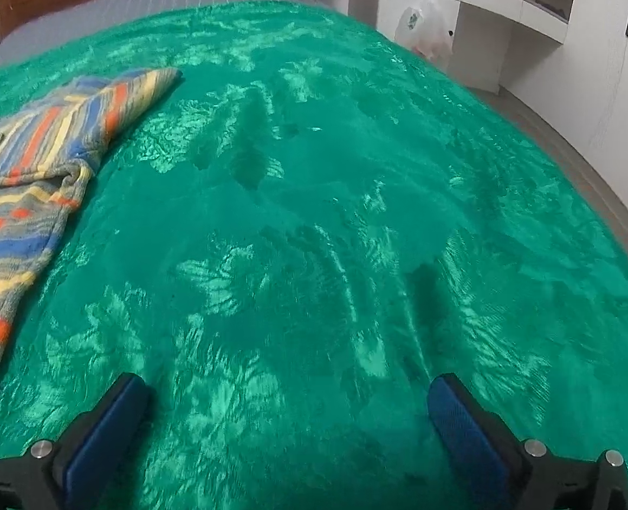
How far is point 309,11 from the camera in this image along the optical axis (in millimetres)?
578

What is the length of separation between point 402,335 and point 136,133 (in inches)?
8.27

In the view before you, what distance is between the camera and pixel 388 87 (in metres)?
0.252

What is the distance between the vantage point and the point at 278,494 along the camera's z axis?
77 millimetres

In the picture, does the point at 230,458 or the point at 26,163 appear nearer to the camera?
the point at 230,458

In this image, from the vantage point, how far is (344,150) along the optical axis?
18.4 cm

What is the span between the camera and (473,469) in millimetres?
68

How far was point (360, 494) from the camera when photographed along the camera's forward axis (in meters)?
0.078

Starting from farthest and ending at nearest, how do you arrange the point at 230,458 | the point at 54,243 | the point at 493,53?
1. the point at 493,53
2. the point at 54,243
3. the point at 230,458

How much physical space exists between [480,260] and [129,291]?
149 millimetres

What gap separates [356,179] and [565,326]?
125 millimetres

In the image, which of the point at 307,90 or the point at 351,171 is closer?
the point at 351,171

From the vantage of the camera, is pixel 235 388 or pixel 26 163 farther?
pixel 26 163

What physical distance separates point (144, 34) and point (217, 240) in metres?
0.607

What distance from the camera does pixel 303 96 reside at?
0.231 meters

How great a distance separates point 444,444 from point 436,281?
0.205ft

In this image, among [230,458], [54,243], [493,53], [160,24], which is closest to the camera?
[230,458]

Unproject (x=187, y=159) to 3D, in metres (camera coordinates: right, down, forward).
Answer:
(-0.071, -0.055, 0.176)

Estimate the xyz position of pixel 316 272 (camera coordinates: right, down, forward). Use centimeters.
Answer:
(0.1, 0.7, 12.9)

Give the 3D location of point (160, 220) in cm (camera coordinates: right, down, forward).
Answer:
(-7.1, -1.7, 14.3)

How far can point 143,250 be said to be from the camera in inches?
5.13

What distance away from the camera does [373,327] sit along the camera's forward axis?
11.4 cm

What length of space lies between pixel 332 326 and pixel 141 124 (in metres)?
0.204
